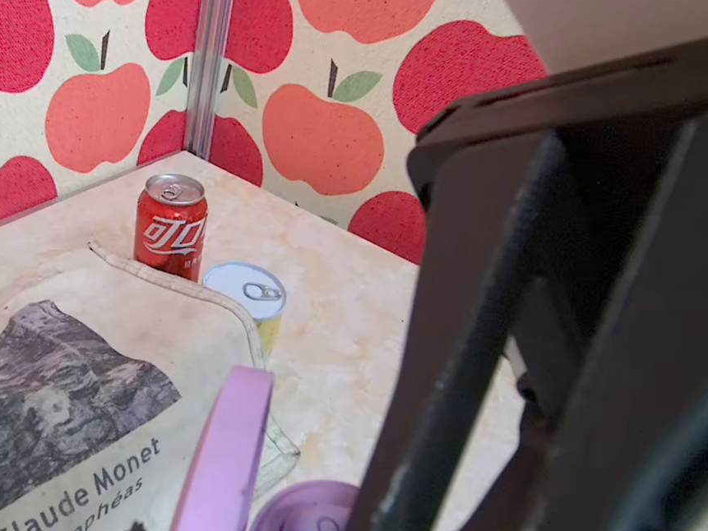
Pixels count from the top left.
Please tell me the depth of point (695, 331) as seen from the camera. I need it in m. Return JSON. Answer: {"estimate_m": 0.074}
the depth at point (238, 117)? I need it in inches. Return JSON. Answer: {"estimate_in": 33.3}
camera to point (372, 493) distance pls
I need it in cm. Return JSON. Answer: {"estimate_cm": 9.0}
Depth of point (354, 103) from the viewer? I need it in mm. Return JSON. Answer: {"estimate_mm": 763}
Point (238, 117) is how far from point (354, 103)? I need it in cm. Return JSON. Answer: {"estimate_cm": 19.4}
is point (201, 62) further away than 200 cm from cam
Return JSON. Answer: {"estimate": false}
